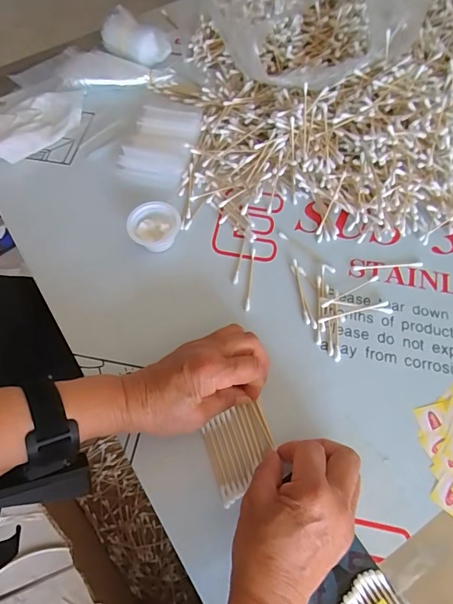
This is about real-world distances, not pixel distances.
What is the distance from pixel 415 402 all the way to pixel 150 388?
23.7cm

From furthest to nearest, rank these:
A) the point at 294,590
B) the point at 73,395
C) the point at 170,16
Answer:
the point at 170,16 > the point at 73,395 > the point at 294,590

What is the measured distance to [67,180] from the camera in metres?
0.491

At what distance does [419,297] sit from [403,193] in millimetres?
113

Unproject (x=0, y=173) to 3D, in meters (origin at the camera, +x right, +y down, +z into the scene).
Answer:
(-0.265, -0.151, 0.481)

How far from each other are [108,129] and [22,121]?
104mm

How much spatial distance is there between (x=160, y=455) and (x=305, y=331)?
0.570 feet

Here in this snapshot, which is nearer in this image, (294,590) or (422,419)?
(294,590)

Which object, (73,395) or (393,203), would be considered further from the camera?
(393,203)

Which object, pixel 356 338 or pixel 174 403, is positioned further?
pixel 356 338

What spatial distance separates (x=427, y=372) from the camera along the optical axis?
1.255ft

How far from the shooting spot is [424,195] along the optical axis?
434 mm

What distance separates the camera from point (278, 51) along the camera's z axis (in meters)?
0.525

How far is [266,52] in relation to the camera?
52.0 centimetres

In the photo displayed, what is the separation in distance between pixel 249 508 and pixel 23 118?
50.9cm

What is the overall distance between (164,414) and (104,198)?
28.0 cm

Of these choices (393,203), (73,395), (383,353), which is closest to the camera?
(73,395)

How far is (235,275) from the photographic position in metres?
0.423

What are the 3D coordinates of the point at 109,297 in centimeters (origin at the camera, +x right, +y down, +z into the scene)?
(-12.2, -0.4, 42.7)

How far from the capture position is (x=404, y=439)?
0.358 meters

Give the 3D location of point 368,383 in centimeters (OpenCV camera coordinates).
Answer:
(13.1, 7.5, 37.7)

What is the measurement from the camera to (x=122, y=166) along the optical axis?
0.467 m

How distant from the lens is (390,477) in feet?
1.132
